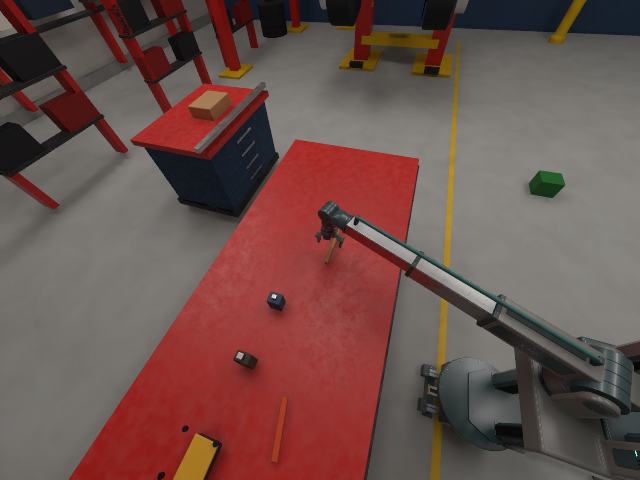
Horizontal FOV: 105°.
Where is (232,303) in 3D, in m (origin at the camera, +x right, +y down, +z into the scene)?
(-0.398, 0.288, 1.121)

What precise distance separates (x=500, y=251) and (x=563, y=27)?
5598 millimetres

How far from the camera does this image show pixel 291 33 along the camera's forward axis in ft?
19.384

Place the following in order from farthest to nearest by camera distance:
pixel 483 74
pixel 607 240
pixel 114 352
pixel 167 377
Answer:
pixel 483 74, pixel 607 240, pixel 114 352, pixel 167 377

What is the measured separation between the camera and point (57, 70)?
2442mm

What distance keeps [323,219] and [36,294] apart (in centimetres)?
279.0

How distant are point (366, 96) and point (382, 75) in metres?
0.822

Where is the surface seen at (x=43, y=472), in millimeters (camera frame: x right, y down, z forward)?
(-1638, 1377, 1462)

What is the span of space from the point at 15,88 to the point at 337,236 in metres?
3.298

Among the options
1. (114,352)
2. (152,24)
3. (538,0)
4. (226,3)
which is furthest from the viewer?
(226,3)

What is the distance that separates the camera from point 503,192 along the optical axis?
259.4cm

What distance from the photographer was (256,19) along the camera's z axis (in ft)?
22.011

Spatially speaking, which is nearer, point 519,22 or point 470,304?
point 470,304

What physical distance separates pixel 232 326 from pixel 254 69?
208.12 inches

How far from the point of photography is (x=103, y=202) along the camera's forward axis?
109.87 inches

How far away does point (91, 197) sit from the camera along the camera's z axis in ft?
9.347

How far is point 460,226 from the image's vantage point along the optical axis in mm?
2364

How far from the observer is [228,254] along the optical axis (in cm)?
127.8

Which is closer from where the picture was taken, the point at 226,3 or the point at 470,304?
the point at 470,304

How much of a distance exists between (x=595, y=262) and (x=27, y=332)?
4677 mm

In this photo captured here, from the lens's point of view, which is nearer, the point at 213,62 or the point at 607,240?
the point at 607,240

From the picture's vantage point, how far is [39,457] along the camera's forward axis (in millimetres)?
1503

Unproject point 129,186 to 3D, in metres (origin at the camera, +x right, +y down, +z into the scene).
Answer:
(-2.262, -0.635, 2.930)
